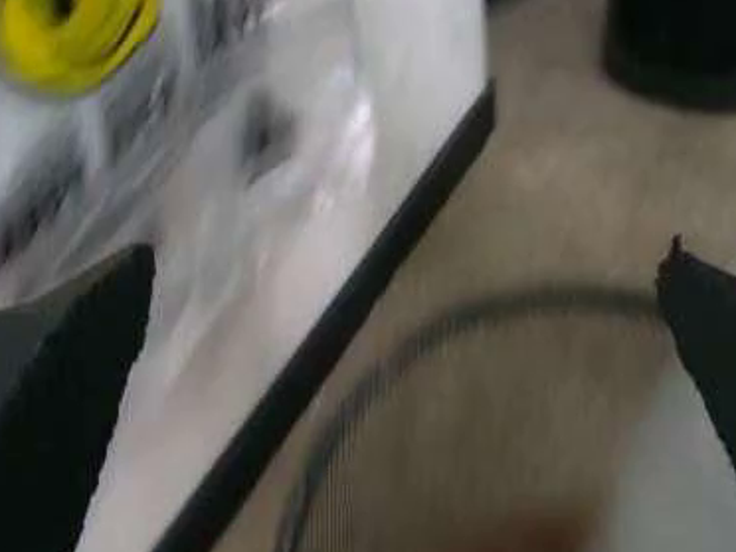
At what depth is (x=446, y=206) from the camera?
0.78 meters

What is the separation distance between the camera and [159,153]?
0.35 meters

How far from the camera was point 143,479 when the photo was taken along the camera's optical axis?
458mm

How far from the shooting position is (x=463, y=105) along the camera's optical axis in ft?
2.48

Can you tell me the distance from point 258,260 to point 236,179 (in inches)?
2.38

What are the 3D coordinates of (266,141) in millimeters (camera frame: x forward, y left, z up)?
(428, 68, 68)

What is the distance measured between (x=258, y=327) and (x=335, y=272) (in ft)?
0.34

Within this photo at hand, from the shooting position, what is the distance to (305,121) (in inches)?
17.62

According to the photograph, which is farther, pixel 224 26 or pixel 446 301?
pixel 446 301

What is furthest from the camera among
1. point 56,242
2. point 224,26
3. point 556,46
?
point 556,46

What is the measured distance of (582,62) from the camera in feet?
3.04

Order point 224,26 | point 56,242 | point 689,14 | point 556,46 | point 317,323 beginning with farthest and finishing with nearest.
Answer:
1. point 556,46
2. point 689,14
3. point 317,323
4. point 224,26
5. point 56,242

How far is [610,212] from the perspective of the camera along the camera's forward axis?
746 millimetres

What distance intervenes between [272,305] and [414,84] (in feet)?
0.78

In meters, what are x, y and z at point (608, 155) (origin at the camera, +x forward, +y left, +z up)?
(0.803, -0.299, 0.113)

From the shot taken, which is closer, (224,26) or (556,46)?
(224,26)

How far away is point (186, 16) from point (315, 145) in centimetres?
13.0

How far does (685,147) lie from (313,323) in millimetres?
506

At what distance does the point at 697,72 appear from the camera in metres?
0.81

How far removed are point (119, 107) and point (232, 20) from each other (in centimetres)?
9.1

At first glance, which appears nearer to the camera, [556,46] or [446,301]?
[446,301]

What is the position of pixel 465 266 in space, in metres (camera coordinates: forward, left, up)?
(0.725, -0.110, 0.008)

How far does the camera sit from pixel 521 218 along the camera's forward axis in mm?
757
